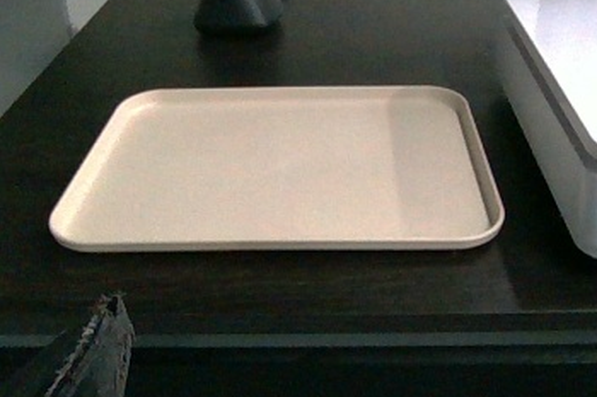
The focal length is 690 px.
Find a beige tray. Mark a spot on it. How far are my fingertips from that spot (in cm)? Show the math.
Where the fingertips would meet: pixel (402, 306), depth ≈ 10.0 cm
Beige tray: pixel (198, 169), depth ≈ 52.0 cm
Forward = object depth - fingertip depth = 52.0 - 10.0 = 42.0 cm
Right of the fingertips ≈ -11.7 cm
Down from the fingertips ≈ -0.8 cm
Straight-line distance = √(forward² + right² + down²) = √(42.0² + (-11.7)² + (-0.8)²) = 43.6 cm
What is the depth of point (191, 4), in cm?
83.9
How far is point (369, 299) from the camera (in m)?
0.401
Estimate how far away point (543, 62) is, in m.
0.476
